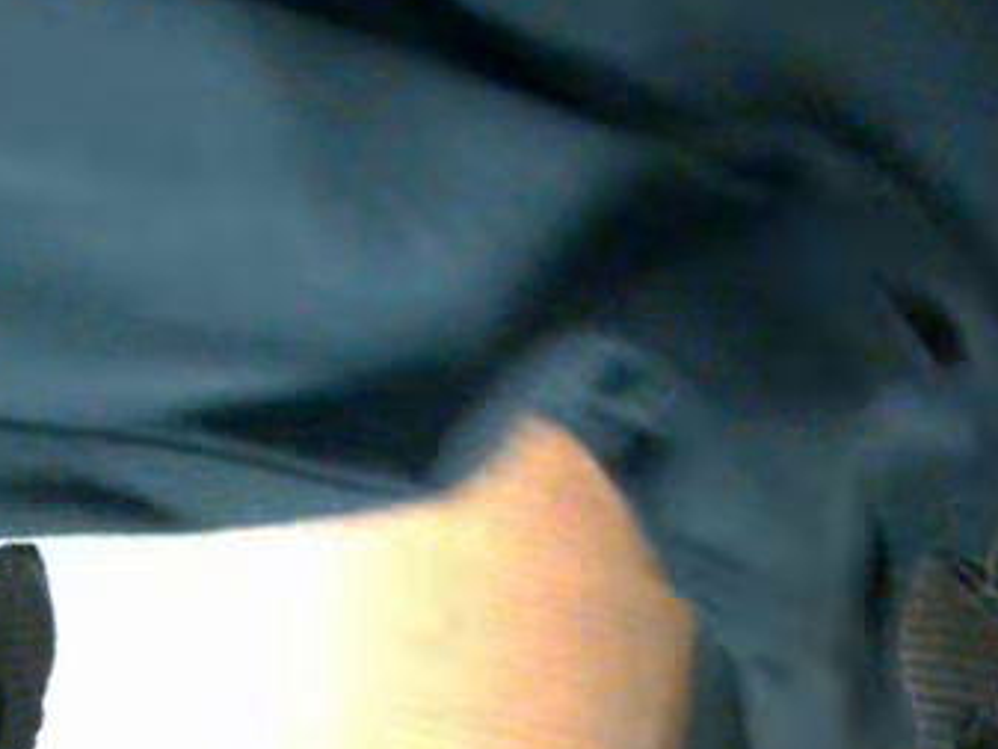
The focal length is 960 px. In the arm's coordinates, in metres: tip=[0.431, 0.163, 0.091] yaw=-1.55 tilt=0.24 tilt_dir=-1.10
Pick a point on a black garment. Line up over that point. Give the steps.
Black garment: pixel (146, 87)
Spot straight below the gripper: (369, 293)
Error right in the image ~ -0.038 m
Error up in the image ~ 0.040 m
Image right, in the arm's axes = (cos(yaw), sin(yaw)) = (cos(-1.55), sin(-1.55)) = (0.021, -1.000)
Image up, in the arm's axes = (-sin(yaw), cos(yaw)) = (1.000, 0.021)
Move = error right * image right + error up * image up = -0.038 * (0.021, -1.000) + 0.040 * (1.000, 0.021) = (0.039, 0.039) m
Goal = tip + move = (0.431, 0.163) + (0.039, 0.039) = (0.470, 0.202) m
Distance to move = sqrt(0.039**2 + 0.039**2) = 0.055 m
Lined up before the move (within 0.02 m)? 0.055 >= 0.02, so no
